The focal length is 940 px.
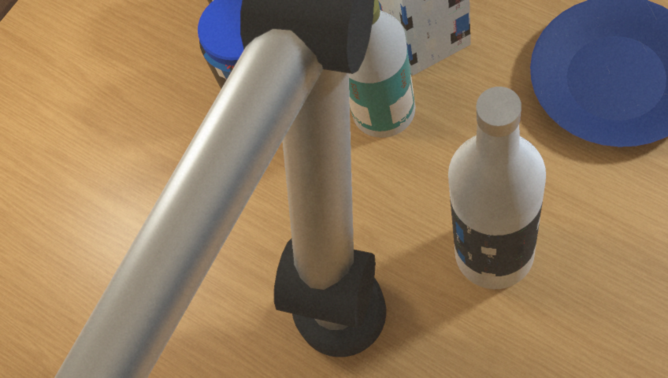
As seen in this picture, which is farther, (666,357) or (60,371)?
(666,357)

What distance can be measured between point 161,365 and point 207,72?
12.88 inches

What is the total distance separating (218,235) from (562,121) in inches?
18.06

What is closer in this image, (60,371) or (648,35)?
(60,371)

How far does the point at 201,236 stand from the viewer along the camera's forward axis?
586 mm

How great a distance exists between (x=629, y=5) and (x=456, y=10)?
18.9cm

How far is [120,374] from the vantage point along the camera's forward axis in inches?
22.73

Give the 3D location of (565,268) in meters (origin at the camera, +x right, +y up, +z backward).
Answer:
(0.220, -0.076, -0.891)

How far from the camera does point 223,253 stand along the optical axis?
3.114ft

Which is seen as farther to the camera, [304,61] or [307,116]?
[307,116]

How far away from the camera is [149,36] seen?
106.7 cm

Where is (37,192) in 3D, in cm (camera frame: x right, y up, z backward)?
(-31.9, -0.4, -100.9)

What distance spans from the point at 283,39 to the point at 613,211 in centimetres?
44.9

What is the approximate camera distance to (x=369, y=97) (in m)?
0.89

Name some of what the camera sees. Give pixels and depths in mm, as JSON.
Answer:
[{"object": "bottle", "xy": [496, 194], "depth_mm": 706}, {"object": "plate", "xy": [606, 71], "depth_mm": 961}]

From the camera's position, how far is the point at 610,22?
0.97m

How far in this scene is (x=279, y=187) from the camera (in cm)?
96.8

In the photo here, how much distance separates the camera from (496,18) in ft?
3.31
